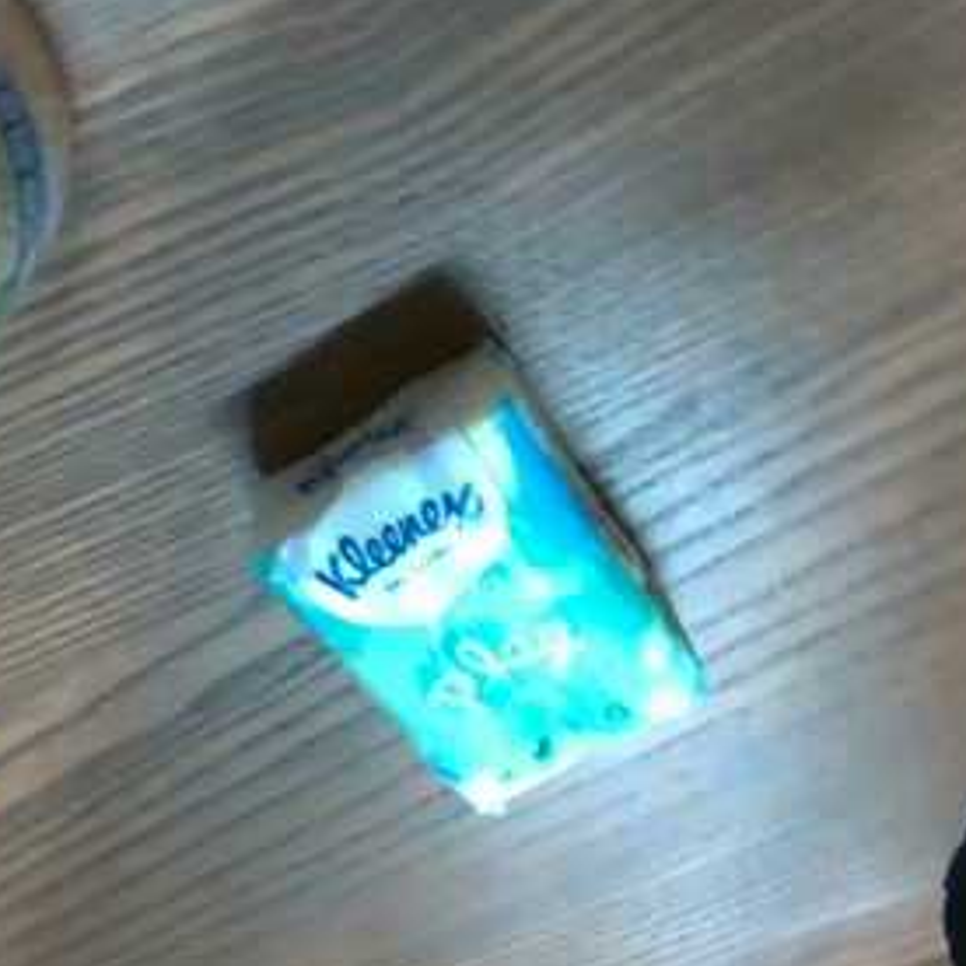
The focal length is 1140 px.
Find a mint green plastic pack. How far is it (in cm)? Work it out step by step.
Pixel: (449, 561)
Edges: (358, 675), (605, 509)
Span in pixels = sqrt((605 - 358)**2 + (675 - 509)**2) = 298 px
True span ~ 5.1 cm
Depth = focal length * true span / span in pixels = 1140 * 5.1 / 298 = 19.5 cm
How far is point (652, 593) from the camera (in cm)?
20.7
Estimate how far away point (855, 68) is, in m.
0.180
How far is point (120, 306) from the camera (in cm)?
19.2
